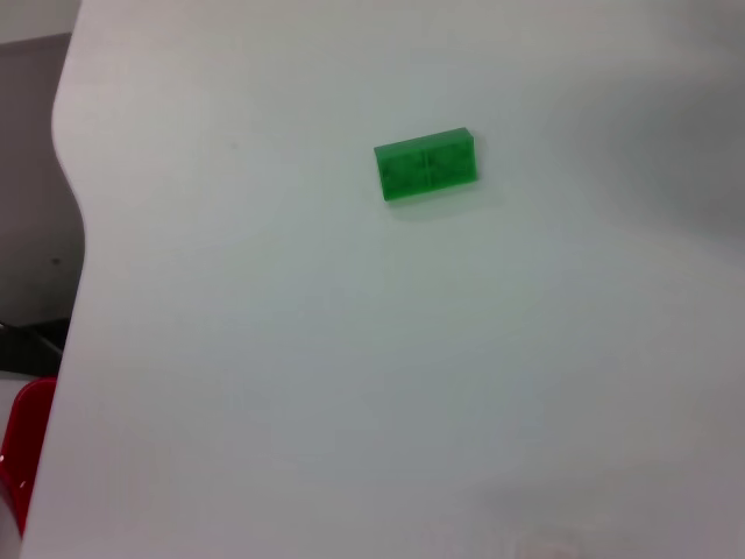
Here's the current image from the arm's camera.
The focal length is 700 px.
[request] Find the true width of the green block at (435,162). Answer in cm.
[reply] 1.7 centimetres.
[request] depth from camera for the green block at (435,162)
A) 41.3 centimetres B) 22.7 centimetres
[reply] B
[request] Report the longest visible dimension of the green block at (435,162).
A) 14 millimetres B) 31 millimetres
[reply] B
